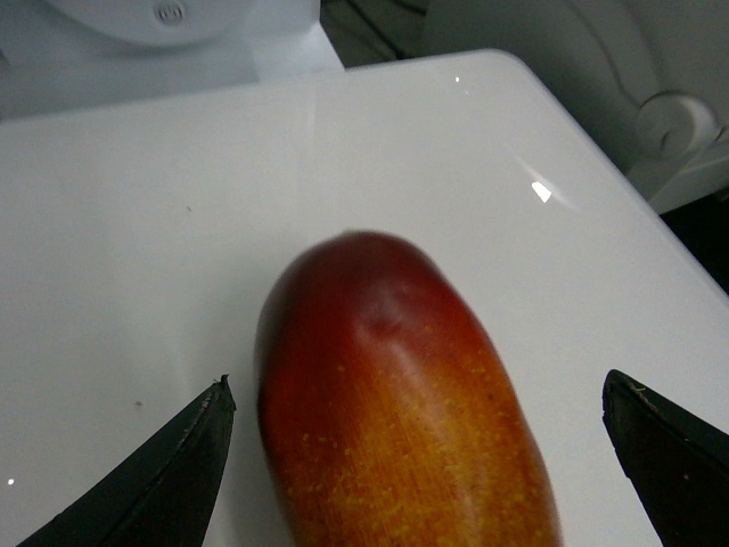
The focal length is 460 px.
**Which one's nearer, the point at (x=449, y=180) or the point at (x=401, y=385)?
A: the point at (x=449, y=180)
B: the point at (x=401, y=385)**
B

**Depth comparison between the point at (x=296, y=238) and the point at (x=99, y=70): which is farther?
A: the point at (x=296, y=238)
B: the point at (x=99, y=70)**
B

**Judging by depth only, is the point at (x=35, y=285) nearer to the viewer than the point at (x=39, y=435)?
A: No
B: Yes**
A

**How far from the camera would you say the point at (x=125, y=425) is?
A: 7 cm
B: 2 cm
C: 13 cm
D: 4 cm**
C

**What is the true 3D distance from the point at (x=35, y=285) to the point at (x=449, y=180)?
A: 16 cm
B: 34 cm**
A

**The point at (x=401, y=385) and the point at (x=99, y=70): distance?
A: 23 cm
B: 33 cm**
A

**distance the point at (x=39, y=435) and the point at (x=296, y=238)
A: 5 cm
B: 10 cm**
B

